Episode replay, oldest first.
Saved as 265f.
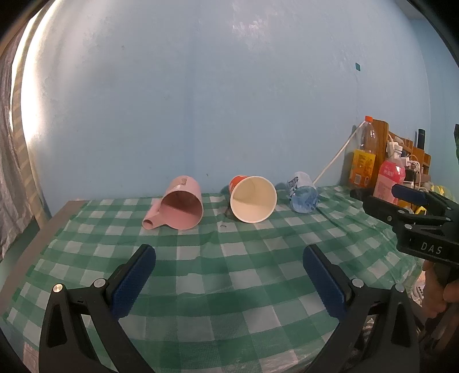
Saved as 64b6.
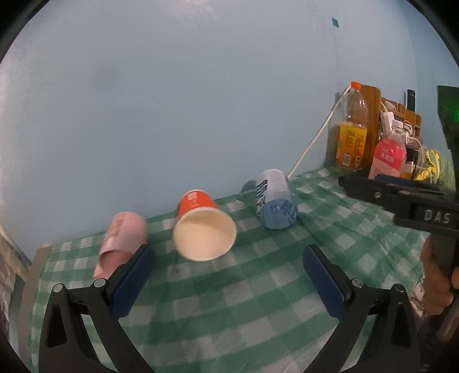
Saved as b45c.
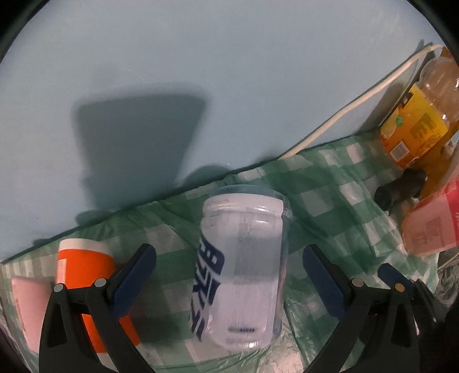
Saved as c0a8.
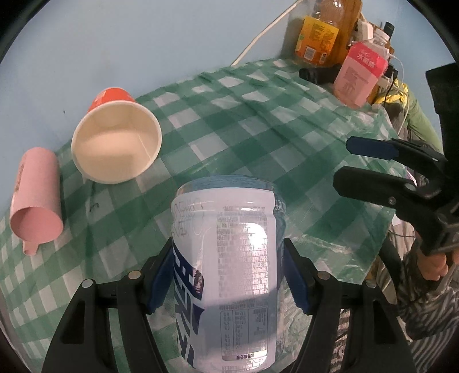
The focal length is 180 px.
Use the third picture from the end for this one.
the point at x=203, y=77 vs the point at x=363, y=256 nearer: The point at x=363, y=256.
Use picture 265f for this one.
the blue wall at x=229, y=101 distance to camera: 37.6 cm.
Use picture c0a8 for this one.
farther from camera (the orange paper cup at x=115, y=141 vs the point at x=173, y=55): The point at x=173, y=55.
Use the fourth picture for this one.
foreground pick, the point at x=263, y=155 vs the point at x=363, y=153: The point at x=363, y=153.
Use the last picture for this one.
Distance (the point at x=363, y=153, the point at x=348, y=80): 22.2 cm.
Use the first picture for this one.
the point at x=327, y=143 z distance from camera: 48.1 cm.
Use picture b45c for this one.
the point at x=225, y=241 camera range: 9.7 cm.
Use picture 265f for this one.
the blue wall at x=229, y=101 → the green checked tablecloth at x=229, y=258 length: 34.0 cm.
